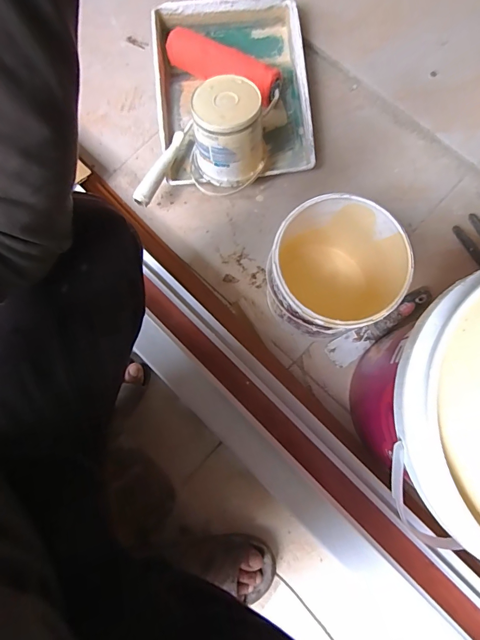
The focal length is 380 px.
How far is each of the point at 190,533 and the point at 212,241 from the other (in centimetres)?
49.2

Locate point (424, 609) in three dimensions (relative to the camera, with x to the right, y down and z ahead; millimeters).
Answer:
(254, 398, 515)

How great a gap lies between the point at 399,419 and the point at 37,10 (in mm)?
388

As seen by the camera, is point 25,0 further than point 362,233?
No

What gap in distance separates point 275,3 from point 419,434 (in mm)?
785

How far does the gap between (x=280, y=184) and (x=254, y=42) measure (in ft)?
1.001

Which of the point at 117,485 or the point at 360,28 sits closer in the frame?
the point at 117,485

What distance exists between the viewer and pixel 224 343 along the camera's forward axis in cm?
59.1

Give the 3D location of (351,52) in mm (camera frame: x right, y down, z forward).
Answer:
(216, -517, 726)

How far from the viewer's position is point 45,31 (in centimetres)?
18.4

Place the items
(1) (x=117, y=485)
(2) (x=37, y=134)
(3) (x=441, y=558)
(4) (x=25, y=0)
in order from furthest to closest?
(1) (x=117, y=485) → (3) (x=441, y=558) → (2) (x=37, y=134) → (4) (x=25, y=0)

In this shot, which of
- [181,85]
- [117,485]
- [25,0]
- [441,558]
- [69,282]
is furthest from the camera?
[181,85]

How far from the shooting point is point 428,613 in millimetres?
514

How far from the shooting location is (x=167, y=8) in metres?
0.692

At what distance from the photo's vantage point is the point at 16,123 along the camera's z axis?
0.204 metres

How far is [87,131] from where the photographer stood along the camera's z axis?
72.5 centimetres

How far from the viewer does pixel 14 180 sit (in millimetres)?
227

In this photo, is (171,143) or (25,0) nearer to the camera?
(25,0)

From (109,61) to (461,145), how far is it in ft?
2.345

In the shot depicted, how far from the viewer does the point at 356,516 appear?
53.3 cm

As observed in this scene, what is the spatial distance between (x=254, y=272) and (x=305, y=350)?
0.165m

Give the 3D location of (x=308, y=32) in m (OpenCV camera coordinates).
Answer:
(0.132, -0.558, 0.728)

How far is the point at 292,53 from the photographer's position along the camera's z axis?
69.8 cm
